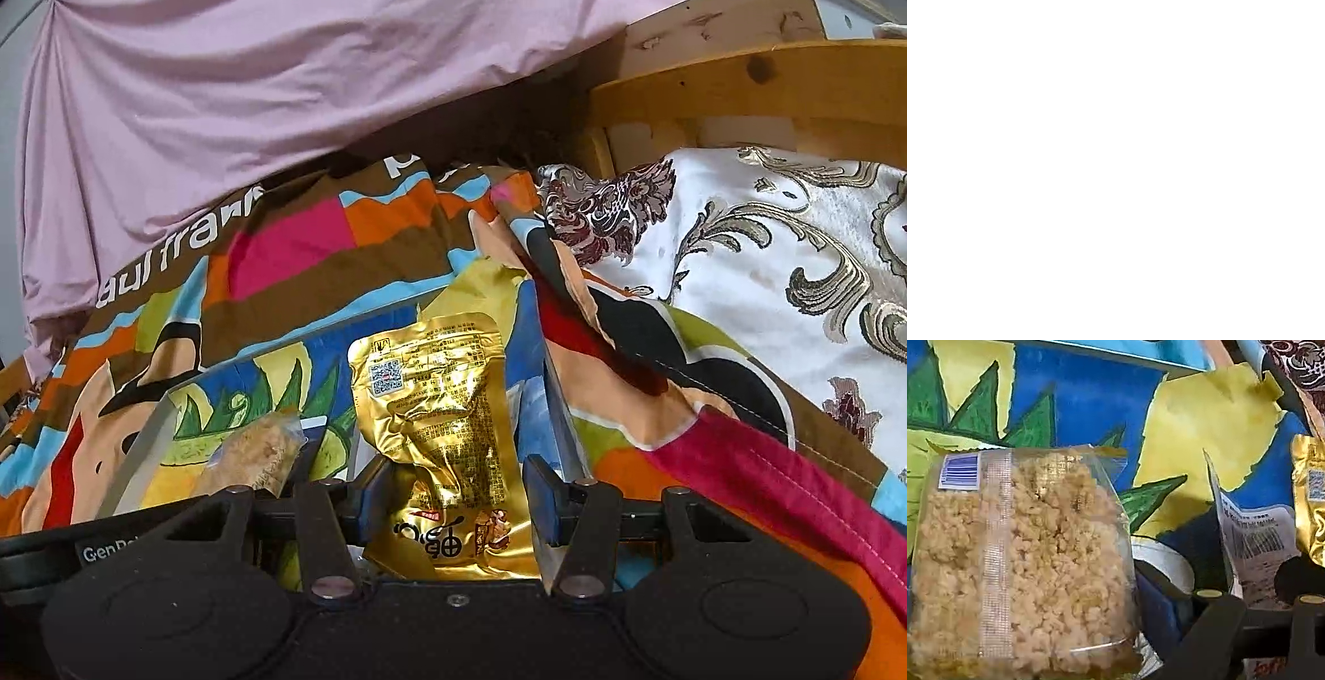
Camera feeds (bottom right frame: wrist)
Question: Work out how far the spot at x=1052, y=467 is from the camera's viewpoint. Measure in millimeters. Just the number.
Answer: 163

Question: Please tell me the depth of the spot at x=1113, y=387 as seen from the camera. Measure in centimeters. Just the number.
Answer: 28.9

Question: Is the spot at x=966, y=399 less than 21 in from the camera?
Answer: yes

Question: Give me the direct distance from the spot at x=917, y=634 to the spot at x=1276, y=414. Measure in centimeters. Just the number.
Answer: 25.8

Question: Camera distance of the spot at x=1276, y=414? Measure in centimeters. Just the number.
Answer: 29.5

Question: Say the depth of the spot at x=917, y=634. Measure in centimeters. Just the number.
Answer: 11.6

